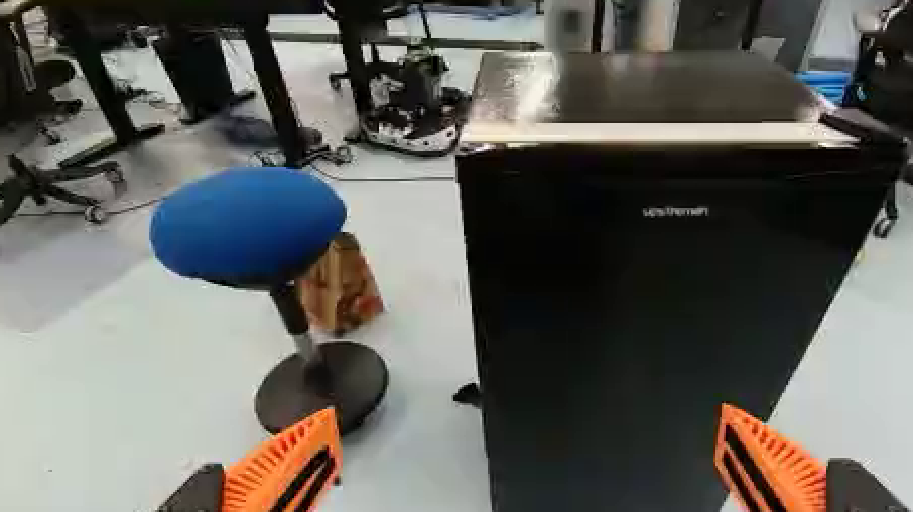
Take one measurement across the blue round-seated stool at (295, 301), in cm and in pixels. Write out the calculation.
Real size ≈ 57.5 cm
Endpoints: (216, 175), (366, 414)
Size in pixels = √((366 − 216)² + (414 − 175)²) = 282 px
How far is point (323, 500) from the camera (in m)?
1.02
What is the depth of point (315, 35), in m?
4.23
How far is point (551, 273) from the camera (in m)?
0.56
